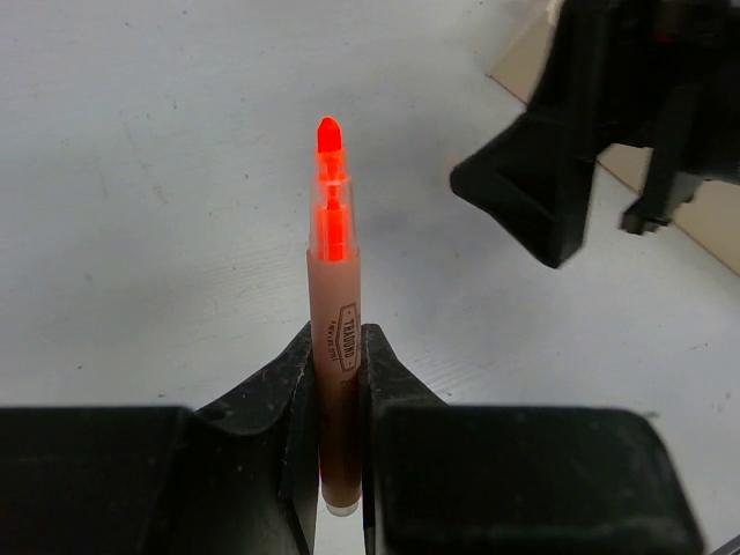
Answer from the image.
How wide is the orange highlighter pen where the fingers would close on it? [centimetres] A rough figure will do.
Answer: 1
Give me the depth of the orange highlighter pen. [centimetres] A rough figure will do.
Answer: 9
